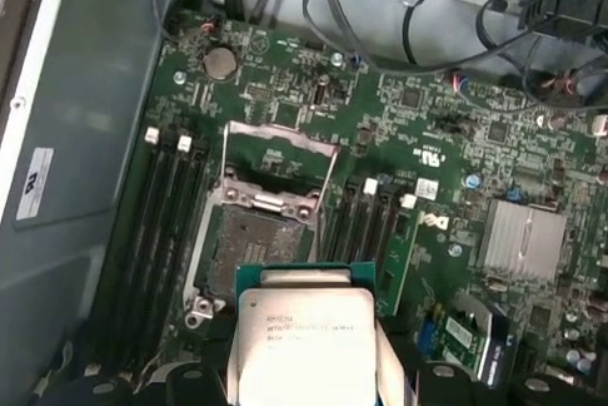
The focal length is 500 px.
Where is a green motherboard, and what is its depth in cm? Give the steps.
Location: (478, 202)
Endpoints: (128, 176), (600, 272)
Span in the image = √((600 − 128)² + (272 − 176)²) = 482 px
True span ≈ 30.2 cm
Distance from the camera = focal length × true span ÷ span in the image = 500 × 30.2 ÷ 482 = 31.3 cm
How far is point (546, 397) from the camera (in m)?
0.101
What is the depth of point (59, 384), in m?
0.284
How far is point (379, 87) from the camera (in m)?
0.315
